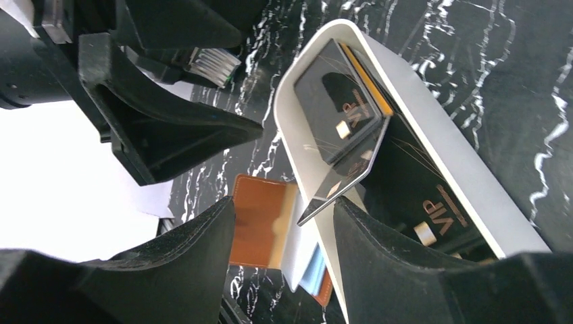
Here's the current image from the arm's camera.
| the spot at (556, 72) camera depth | 17.6 centimetres. |
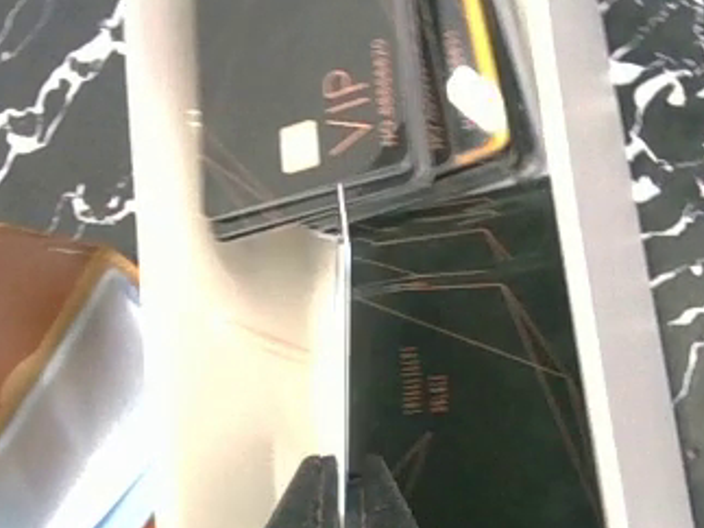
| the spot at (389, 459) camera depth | 20.0 centimetres. |
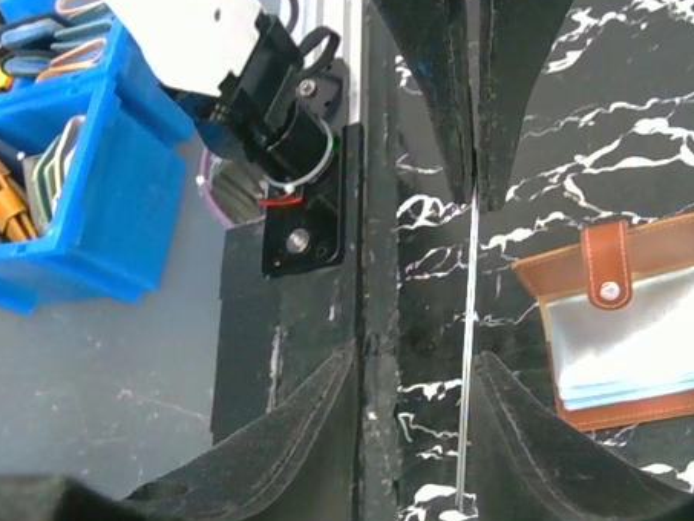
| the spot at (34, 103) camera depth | 58.9 centimetres. |
